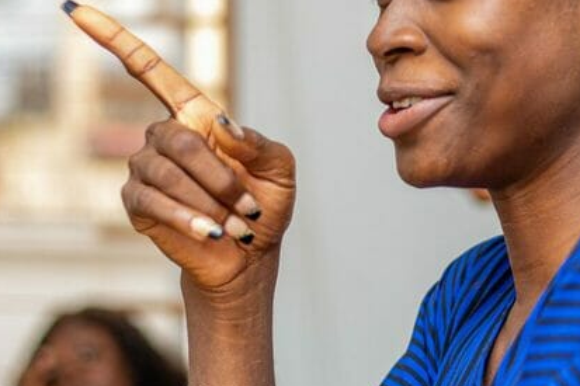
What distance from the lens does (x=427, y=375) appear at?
103cm

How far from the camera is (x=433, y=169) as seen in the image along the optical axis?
2.93 ft

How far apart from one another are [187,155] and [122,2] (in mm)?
3338

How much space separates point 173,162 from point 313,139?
10.2 ft

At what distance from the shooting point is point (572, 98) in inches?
34.8

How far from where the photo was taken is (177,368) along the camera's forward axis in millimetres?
3414

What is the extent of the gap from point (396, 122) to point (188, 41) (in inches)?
128

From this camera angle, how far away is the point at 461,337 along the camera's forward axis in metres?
1.00

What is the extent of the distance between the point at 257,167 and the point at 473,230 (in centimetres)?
304

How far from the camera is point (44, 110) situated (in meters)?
4.27

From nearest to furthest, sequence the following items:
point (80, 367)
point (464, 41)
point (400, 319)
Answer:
point (464, 41) < point (80, 367) < point (400, 319)

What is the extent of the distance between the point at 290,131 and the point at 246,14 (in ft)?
1.05

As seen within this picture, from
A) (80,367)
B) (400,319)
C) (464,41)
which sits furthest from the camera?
(400,319)

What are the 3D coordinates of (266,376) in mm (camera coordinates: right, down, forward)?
(-14, 112, 976)

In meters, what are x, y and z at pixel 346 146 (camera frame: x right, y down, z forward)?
(0.14, -0.12, 4.01)

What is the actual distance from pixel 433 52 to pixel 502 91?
45mm

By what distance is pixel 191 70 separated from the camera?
4129 millimetres

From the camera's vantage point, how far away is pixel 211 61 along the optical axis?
412 cm

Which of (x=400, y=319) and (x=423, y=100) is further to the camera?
(x=400, y=319)

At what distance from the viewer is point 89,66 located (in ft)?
13.9

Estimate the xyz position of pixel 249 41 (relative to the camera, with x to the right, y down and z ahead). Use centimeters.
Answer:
(-10, -39, 406)

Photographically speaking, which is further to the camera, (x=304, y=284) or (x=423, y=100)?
(x=304, y=284)

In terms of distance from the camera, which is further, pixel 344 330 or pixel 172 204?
pixel 344 330
